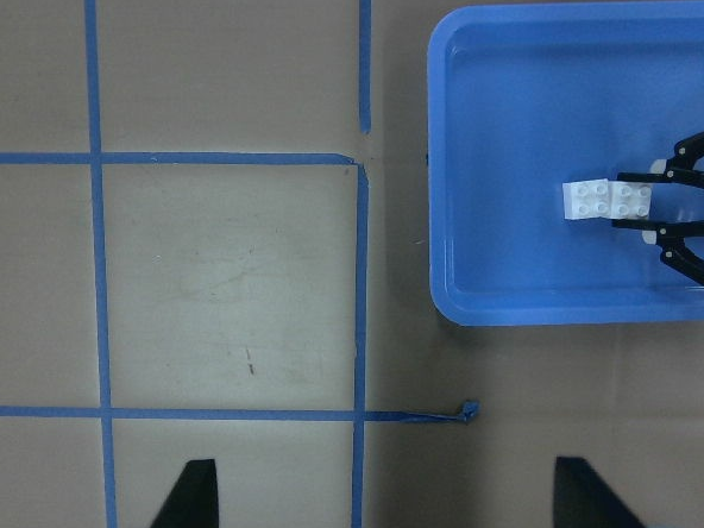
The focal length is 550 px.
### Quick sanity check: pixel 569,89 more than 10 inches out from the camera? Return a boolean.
True

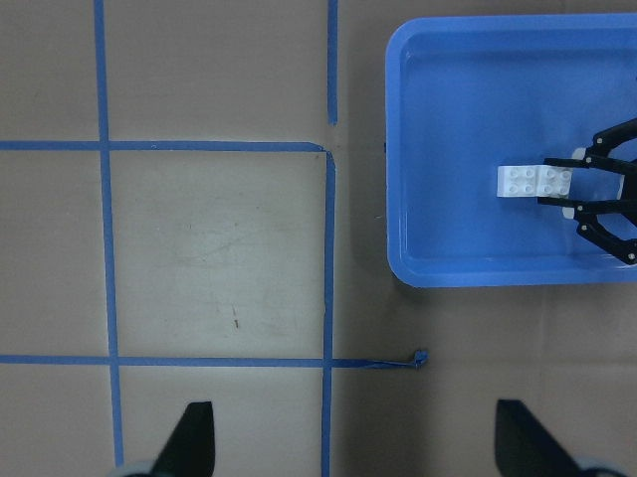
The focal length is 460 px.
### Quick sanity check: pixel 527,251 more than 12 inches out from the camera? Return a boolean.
True

